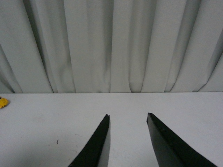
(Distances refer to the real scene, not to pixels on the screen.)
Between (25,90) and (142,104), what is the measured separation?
0.47 meters

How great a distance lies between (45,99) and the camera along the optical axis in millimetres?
539

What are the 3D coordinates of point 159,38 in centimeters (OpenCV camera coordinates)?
(14.4, -13.6, 42.3)

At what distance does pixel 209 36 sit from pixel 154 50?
16.7 cm

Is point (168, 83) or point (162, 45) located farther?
point (168, 83)

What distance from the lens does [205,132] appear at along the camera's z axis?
403mm

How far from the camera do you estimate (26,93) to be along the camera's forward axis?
0.57m

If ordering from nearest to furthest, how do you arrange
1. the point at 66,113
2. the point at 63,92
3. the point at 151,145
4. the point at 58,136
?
the point at 151,145, the point at 58,136, the point at 66,113, the point at 63,92

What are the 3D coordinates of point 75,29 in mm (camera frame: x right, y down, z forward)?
(-107, -162, 413)

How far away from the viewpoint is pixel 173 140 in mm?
69

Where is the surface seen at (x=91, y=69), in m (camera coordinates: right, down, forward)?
(-0.071, -0.052, 0.500)

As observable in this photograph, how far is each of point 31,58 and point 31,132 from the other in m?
0.24

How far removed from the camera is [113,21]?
394 mm

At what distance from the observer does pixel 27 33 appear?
16.64 inches

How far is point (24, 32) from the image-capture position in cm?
42.1

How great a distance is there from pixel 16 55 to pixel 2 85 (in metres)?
0.17

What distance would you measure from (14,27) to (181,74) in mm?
569

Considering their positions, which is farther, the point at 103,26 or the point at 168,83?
the point at 168,83

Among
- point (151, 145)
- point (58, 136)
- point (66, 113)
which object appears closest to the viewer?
point (151, 145)

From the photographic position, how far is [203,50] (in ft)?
1.47

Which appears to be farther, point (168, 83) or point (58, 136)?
point (168, 83)

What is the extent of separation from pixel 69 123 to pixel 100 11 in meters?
0.35

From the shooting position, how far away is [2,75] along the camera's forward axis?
527 mm
